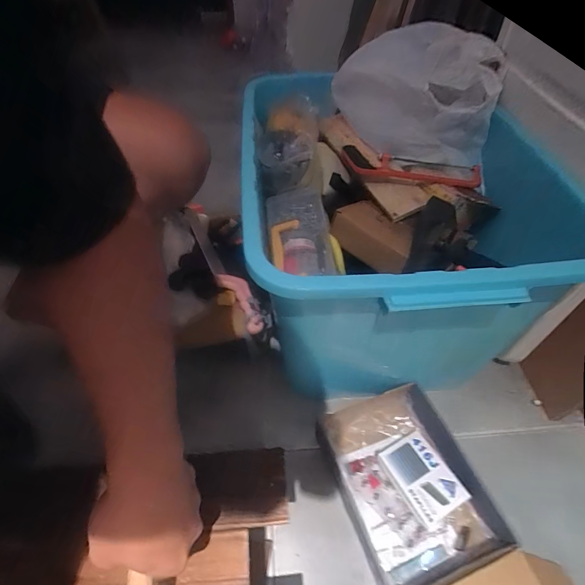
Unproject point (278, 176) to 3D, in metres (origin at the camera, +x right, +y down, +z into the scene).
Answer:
(-0.025, -0.199, 0.617)

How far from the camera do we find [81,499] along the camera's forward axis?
0.410m

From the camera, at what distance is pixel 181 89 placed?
122.3 centimetres

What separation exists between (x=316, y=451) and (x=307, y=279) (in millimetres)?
378

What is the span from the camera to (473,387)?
68.2 cm

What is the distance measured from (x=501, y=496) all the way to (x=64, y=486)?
64.3 cm

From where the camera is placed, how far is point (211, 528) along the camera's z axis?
1.310ft

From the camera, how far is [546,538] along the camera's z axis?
1.832 feet

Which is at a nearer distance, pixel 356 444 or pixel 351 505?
pixel 351 505

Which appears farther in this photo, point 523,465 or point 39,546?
point 523,465

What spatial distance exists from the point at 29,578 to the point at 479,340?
1.979ft

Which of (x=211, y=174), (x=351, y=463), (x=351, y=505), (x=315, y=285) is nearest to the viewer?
(x=315, y=285)

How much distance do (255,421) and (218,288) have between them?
0.254 m

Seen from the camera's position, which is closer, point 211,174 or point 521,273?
point 521,273

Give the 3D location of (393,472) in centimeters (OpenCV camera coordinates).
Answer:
(16.0, 28.3, 56.8)

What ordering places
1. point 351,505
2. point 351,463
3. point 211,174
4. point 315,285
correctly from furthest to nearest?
point 211,174 → point 351,463 → point 351,505 → point 315,285

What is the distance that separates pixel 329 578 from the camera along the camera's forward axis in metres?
0.515

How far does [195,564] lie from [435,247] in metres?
0.481

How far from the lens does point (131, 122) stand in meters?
0.459

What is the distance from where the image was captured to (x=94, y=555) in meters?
0.289

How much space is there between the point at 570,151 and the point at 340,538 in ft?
2.110

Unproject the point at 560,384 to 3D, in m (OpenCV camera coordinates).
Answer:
(0.479, 0.165, 0.645)

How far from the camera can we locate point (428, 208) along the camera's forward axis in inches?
23.50
